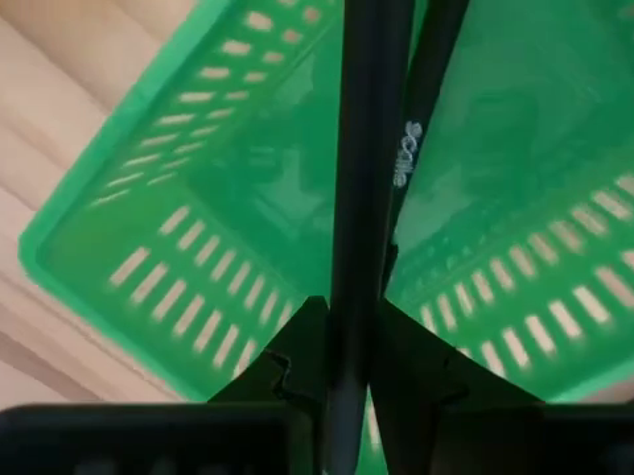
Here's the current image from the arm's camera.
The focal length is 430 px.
measured distance pixel x=134, y=106 to pixel x=340, y=450 (cm) = 8.6
measured distance pixel x=28, y=180 to pixel x=1, y=223 (cm) = 2.4
measured distance pixel x=571, y=341 to pixel x=625, y=90 (cm) = 7.4
